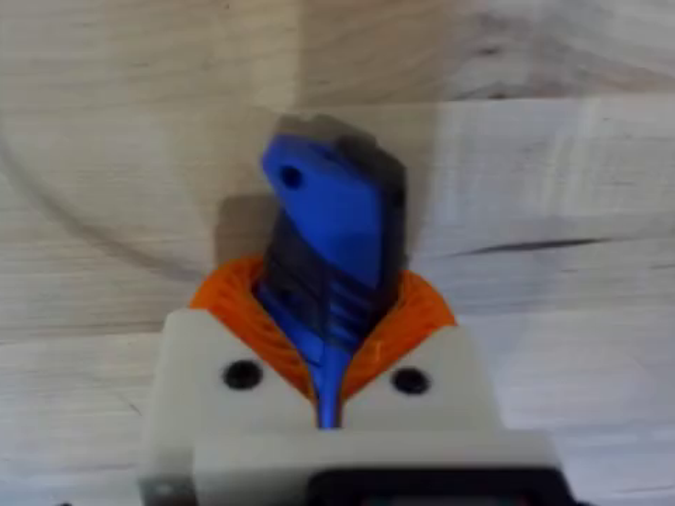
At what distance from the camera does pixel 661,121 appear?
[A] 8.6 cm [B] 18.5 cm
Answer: B
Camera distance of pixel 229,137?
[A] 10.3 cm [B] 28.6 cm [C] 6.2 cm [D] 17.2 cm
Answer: D
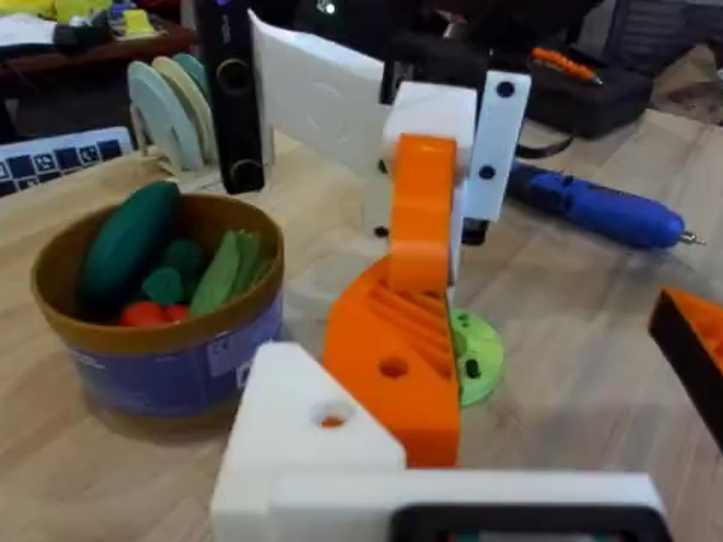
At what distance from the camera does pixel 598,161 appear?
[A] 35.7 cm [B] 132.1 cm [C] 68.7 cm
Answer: C
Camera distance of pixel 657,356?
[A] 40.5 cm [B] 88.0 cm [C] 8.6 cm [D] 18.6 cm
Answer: A
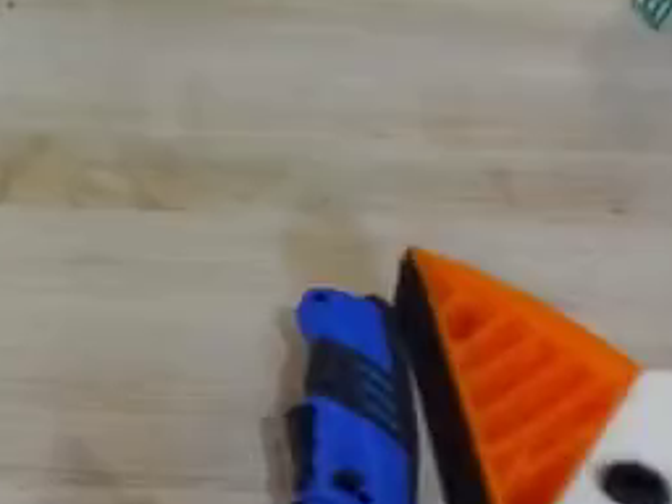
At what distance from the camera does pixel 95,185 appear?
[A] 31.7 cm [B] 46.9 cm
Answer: B
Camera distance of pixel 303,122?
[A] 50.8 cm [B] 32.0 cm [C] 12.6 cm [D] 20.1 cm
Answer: A
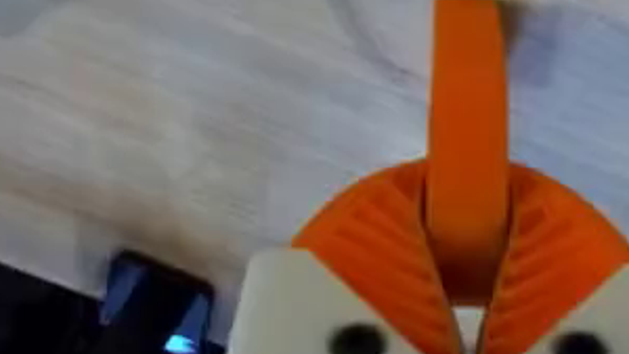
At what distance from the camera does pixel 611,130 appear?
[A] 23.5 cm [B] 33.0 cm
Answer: A
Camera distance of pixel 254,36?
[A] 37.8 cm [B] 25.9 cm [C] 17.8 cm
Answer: B
